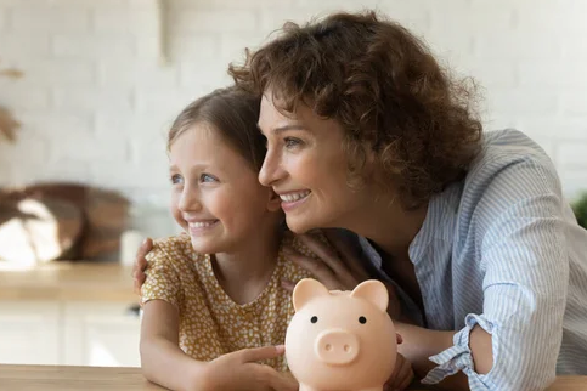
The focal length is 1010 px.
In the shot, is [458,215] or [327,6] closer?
[458,215]

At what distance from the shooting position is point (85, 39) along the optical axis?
136 inches

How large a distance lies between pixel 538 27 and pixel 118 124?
1.44m

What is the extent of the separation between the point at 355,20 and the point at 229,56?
2.02m

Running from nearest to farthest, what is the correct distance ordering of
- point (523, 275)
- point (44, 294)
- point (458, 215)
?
point (523, 275)
point (458, 215)
point (44, 294)

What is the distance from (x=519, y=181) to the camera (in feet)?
4.32

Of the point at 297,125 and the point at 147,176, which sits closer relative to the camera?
the point at 297,125

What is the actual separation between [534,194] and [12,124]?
2.52m

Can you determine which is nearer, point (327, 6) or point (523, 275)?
point (523, 275)

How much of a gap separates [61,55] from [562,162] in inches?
67.6

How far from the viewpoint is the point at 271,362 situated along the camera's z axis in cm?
143

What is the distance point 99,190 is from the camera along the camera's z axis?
3437mm

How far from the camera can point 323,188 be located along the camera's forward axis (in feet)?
4.36

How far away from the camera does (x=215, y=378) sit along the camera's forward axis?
1138mm

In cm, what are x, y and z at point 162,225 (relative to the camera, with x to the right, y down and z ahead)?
(-44, 10, 337)

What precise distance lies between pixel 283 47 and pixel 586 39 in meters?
2.19

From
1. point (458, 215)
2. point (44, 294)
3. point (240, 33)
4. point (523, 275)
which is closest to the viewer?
point (523, 275)

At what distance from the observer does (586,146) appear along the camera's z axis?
3.31m

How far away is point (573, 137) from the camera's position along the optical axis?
3.32 metres

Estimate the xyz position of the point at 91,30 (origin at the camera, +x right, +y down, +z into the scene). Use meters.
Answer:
(-0.69, -0.56, 3.45)

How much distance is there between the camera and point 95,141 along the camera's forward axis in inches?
136

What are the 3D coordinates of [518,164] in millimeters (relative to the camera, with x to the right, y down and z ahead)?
(299, -41, 1348)

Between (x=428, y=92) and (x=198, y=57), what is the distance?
6.98 feet
